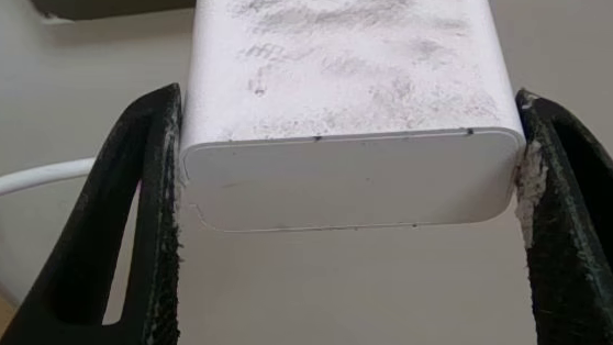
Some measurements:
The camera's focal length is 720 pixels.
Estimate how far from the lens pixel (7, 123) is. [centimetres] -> 25 centimetres
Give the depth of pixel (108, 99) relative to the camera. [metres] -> 0.24 metres
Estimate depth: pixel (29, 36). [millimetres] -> 214 millimetres
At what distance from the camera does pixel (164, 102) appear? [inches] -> 5 inches
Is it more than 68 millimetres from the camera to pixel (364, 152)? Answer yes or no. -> yes
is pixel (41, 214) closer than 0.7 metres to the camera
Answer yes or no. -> yes
